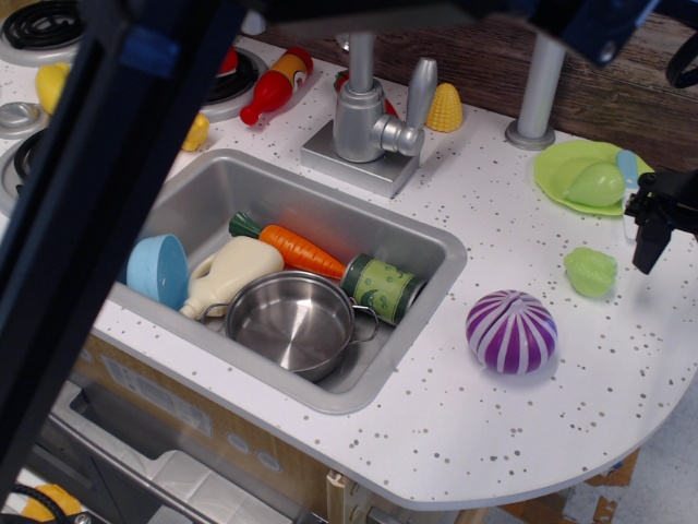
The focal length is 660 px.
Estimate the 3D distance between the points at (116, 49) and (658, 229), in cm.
35.7
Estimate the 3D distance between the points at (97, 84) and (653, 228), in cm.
35.6
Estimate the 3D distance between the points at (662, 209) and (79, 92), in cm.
35.7
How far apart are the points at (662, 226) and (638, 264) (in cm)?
3.9
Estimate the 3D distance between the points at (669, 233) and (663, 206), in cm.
1.6
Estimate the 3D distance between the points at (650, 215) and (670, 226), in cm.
1.2
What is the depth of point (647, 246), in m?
0.404
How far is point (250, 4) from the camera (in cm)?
11.7
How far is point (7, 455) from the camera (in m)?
0.157
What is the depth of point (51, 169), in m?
0.124
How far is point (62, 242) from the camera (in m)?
0.130
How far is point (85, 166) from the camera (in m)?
0.122
